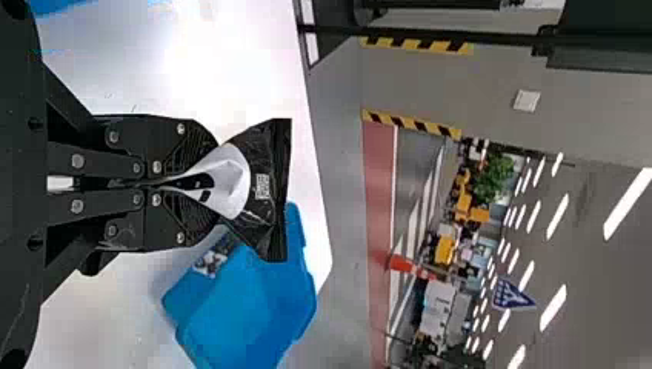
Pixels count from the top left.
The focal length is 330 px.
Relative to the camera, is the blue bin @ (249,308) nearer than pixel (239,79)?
Nope.
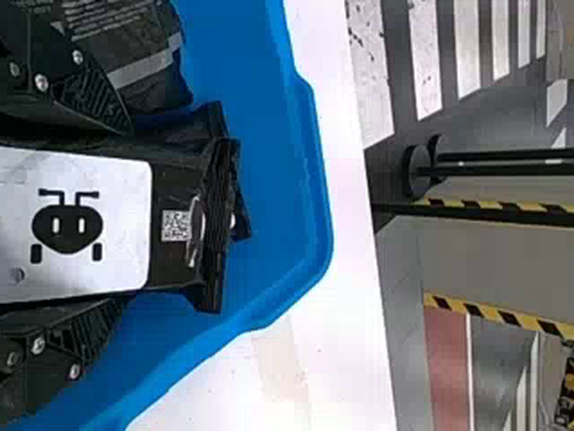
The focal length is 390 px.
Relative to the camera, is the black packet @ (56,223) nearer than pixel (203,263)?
Yep.
